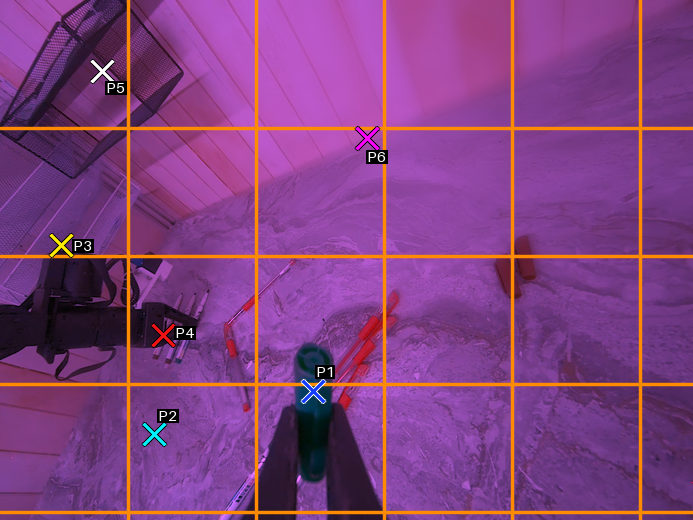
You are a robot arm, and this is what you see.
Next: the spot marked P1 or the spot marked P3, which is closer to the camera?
The spot marked P1
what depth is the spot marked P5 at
Approximately 508 mm
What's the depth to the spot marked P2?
Approximately 430 mm
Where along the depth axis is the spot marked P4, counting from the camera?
Approximately 438 mm
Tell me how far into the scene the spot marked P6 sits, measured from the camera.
Approximately 567 mm
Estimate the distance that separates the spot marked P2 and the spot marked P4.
Approximately 148 mm
